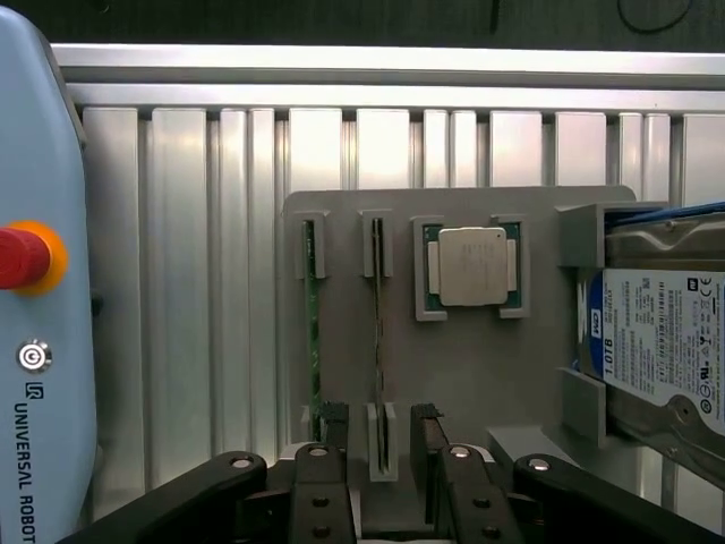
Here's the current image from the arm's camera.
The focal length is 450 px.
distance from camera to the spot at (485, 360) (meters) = 0.262
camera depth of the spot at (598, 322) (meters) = 0.235
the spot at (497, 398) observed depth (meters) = 0.263
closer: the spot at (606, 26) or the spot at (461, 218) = spot at (461, 218)
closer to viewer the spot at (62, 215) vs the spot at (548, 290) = spot at (62, 215)
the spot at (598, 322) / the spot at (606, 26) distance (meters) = 1.251
